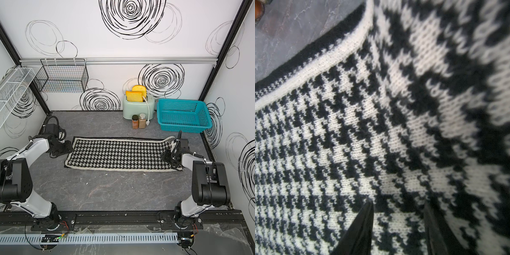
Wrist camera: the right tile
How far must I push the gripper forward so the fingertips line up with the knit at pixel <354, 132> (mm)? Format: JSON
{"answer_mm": 38}
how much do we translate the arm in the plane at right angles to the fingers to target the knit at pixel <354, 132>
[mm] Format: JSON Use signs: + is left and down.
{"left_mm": 37, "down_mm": -33}
